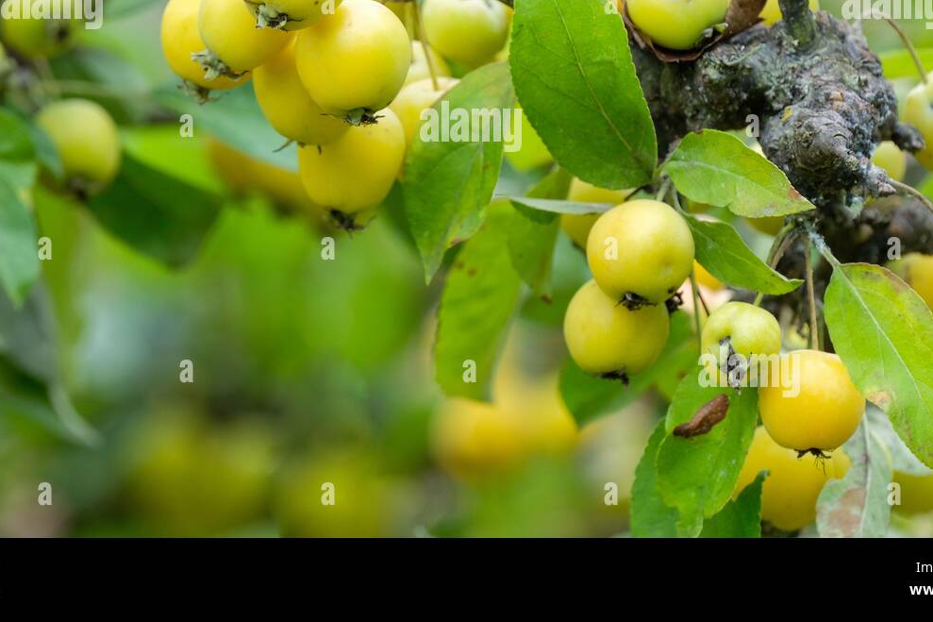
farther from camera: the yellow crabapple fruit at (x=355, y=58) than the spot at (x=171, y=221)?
no
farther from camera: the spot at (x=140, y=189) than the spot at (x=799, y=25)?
yes
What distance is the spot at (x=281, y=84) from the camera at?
382 mm
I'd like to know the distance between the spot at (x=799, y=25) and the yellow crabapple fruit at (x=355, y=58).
96 mm
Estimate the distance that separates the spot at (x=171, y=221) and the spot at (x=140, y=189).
13 mm
